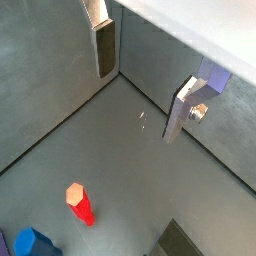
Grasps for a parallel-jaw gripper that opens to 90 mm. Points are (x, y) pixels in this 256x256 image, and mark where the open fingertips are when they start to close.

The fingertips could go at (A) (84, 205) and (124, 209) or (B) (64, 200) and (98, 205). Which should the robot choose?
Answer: B

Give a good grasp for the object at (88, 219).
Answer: [[66, 220], [94, 190]]

